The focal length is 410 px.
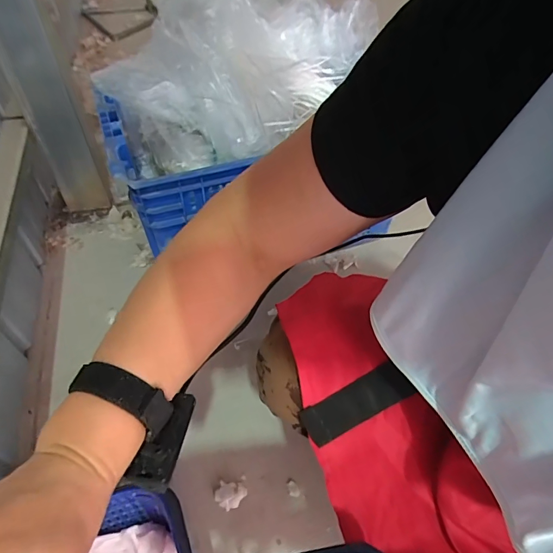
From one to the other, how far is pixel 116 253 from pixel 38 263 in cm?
15.6

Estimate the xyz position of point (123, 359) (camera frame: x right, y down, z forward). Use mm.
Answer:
(-100, 54, 263)

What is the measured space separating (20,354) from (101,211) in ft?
1.205

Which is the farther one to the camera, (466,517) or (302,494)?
(302,494)

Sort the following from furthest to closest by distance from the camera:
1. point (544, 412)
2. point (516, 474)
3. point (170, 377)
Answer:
point (170, 377) → point (516, 474) → point (544, 412)

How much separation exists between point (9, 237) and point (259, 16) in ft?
2.065

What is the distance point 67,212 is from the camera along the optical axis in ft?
3.053

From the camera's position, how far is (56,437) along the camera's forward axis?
0.790 feet

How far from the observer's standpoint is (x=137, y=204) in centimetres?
65.8

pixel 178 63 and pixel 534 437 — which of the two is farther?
pixel 178 63

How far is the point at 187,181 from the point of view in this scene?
64.7cm

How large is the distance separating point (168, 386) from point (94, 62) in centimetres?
118.4

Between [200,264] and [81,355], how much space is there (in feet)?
1.915

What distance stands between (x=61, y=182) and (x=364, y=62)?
0.800m

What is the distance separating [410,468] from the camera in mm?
349

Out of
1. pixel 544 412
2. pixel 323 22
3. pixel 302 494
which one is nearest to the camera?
pixel 544 412

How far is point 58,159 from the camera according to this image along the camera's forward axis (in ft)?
2.733

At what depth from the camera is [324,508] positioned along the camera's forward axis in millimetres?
602

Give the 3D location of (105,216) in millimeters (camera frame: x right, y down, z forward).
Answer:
(-392, -136, 934)

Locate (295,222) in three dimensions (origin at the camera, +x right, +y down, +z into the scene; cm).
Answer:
(1.3, -3.7, 28.2)

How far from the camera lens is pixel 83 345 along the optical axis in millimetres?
773

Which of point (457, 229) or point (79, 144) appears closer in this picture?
point (457, 229)

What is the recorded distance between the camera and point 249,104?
0.679 meters
